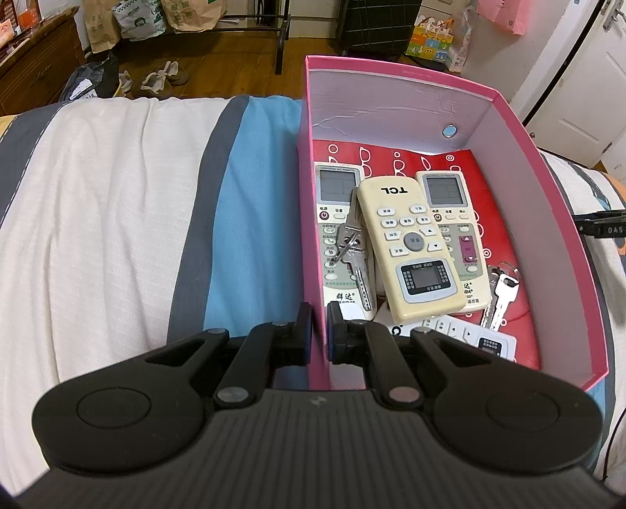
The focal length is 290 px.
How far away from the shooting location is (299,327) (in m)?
0.108

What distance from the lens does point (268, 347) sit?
0.083m

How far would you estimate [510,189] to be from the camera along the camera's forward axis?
24.4 centimetres

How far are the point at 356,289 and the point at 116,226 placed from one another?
228 millimetres

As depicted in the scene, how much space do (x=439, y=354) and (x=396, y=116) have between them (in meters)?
0.261

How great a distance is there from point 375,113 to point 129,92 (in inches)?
46.22

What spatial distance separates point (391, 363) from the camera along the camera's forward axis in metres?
0.072

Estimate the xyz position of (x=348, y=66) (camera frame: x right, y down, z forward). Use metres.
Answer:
(0.029, -0.156, 0.224)

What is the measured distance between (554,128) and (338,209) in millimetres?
1535

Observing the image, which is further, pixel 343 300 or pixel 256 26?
pixel 256 26

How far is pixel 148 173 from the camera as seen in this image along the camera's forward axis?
0.268 meters

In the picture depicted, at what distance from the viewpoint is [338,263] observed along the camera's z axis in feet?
0.742

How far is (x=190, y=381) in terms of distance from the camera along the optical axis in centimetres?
6.2

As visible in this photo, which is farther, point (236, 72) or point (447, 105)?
point (236, 72)

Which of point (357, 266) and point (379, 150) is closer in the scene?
point (357, 266)

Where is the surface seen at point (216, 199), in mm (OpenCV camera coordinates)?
(-94, -42, 265)

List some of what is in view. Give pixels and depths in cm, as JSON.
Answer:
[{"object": "bed", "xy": [117, 219], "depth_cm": 23.8}, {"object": "cream TCL remote", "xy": [409, 244], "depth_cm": 20.8}, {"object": "pink box", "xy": [555, 219], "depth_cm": 18.7}]

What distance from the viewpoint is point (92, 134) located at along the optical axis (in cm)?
28.3
